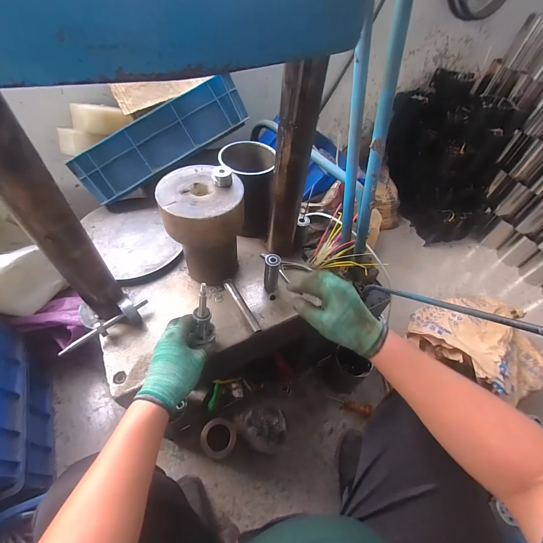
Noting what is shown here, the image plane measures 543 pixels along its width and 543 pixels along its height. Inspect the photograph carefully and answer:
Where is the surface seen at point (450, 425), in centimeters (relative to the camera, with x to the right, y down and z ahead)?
(22.8, 19.7, 36.3)

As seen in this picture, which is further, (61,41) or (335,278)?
(335,278)

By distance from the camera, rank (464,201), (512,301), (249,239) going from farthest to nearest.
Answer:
(464,201)
(512,301)
(249,239)

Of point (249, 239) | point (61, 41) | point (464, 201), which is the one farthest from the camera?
point (464, 201)

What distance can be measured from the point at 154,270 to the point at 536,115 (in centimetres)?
155.2

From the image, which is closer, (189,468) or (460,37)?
(189,468)

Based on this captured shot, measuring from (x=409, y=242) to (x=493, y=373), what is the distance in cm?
78.5

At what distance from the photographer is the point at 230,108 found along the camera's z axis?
69.3cm

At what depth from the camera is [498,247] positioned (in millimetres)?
1379

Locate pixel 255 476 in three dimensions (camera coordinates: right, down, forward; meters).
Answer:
(-0.043, 0.571, 0.796)

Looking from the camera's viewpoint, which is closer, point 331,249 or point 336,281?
point 336,281

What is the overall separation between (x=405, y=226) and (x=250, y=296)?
3.730ft

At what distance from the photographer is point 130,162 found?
671 mm

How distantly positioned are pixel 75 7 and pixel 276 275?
0.467 metres

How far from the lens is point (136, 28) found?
0.769 feet

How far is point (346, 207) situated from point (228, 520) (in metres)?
0.841

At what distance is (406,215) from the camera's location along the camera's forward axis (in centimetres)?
150.4

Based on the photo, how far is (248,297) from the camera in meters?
0.622

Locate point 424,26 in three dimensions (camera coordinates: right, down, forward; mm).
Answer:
(607, -975, 1134)

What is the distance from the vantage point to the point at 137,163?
0.675m

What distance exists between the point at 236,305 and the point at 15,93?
2.509ft

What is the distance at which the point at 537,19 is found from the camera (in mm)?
1070

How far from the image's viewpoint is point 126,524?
328 mm
